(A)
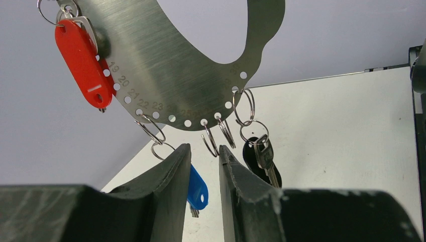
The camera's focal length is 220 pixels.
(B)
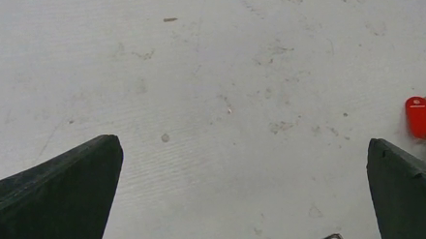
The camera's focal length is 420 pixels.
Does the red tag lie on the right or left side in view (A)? Left
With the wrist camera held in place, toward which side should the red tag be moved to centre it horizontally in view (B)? Left
